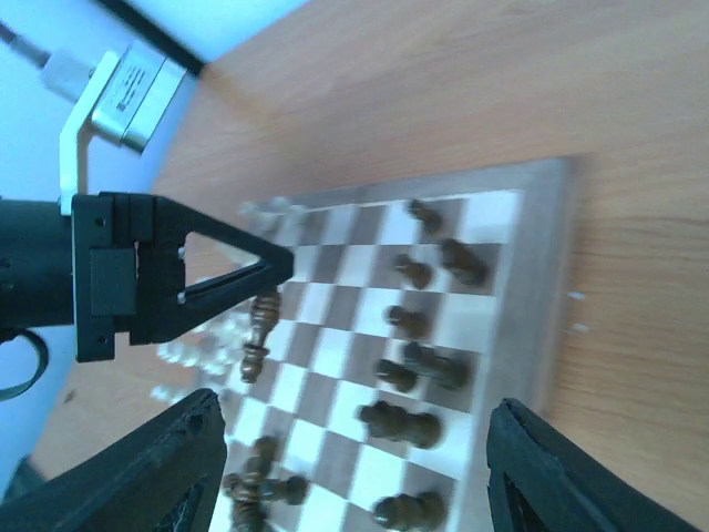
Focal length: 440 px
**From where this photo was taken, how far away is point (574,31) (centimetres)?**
29.2 cm

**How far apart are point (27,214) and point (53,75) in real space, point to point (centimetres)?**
6.6 cm

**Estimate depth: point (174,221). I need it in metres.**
0.193 m

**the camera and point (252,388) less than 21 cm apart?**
No

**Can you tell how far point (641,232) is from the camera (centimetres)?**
21.7 cm

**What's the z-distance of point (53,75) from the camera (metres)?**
0.192 m

